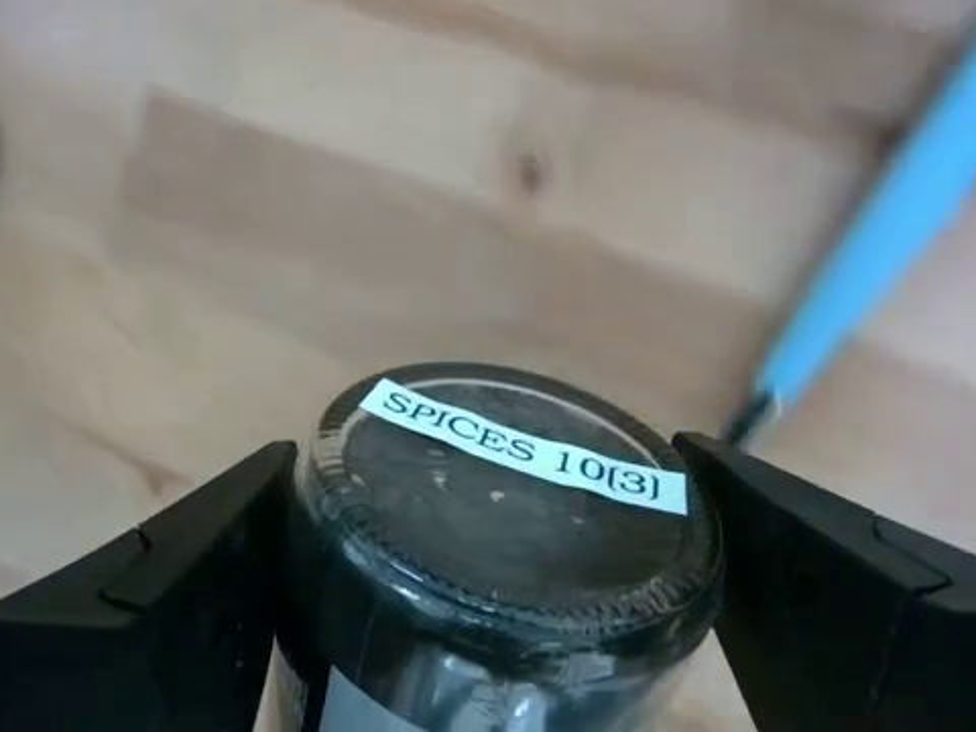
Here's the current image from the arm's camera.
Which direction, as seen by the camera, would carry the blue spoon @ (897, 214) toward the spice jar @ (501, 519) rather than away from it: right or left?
left
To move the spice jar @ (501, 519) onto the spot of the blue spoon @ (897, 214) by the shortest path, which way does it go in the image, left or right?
right
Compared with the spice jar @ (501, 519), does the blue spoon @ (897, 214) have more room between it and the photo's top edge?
no
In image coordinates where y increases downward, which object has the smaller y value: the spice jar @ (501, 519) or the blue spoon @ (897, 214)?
the blue spoon
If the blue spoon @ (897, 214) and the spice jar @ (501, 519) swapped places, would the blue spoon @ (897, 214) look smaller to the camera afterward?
no
